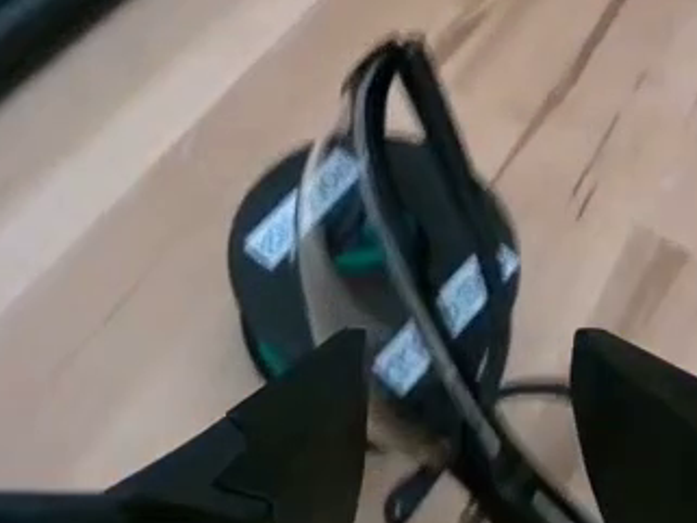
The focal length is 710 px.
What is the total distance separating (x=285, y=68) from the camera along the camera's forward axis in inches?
9.19

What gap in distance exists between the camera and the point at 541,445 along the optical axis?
0.579ft

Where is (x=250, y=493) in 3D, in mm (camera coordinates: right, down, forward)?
(-8, 19, 60)

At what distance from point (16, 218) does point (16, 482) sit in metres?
0.074

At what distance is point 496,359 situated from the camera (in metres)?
0.149

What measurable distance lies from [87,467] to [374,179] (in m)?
0.104

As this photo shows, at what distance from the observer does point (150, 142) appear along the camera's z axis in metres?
0.217

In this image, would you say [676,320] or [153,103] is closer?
[676,320]

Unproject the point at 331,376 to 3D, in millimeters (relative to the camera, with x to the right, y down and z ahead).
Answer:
(-2, 14, 86)

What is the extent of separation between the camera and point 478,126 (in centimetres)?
22.5

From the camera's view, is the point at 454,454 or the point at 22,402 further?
the point at 22,402

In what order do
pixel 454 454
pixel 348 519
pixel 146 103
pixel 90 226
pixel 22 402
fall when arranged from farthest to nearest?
pixel 146 103, pixel 90 226, pixel 22 402, pixel 454 454, pixel 348 519

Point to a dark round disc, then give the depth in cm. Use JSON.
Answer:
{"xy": [279, 268], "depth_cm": 16.0}

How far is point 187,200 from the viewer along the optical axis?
208 millimetres

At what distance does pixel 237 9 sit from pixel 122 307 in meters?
0.116

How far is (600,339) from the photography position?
0.318ft

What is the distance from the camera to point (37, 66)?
0.228 meters

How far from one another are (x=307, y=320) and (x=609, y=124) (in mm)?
134
